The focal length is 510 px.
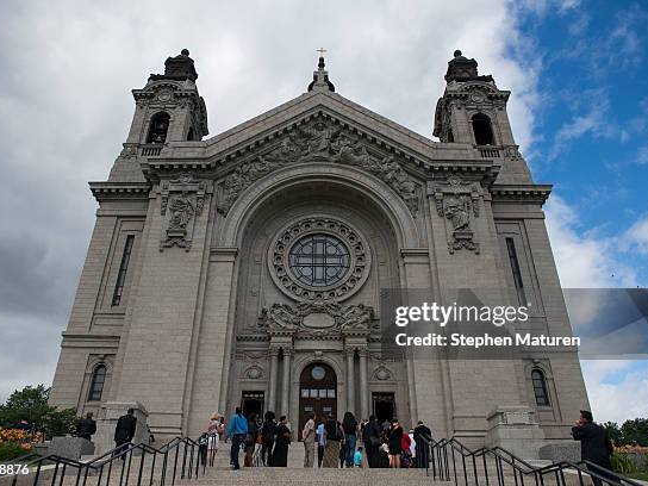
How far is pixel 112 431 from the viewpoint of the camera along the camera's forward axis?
54.4ft

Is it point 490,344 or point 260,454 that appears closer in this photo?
point 260,454

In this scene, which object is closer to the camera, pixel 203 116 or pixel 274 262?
pixel 274 262

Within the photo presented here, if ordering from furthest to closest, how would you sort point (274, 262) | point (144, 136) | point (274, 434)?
point (144, 136)
point (274, 262)
point (274, 434)

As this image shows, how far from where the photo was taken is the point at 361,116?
86.0ft

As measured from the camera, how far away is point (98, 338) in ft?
75.1

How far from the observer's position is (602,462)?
28.7 feet

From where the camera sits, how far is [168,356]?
20244 millimetres

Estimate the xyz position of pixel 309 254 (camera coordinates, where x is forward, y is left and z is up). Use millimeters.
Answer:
(25632, 754, -569)

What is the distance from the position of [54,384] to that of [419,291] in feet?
53.8

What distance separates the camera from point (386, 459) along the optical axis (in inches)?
587

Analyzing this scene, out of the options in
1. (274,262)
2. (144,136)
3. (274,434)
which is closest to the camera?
(274,434)

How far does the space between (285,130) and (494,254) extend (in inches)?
464

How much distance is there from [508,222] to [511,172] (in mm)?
3486

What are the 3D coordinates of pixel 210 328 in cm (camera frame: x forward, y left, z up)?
(2139, 480, -359)

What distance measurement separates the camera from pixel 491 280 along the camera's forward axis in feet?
73.4

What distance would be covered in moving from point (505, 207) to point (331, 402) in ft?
44.9

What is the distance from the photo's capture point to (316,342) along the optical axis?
2273 cm

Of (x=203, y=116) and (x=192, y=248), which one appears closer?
(x=192, y=248)

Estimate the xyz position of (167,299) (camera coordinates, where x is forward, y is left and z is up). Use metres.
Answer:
(21.55, 6.66, -2.40)

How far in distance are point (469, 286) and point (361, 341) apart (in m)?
5.27

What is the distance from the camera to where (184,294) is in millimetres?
21670

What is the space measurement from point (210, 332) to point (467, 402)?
1067 cm
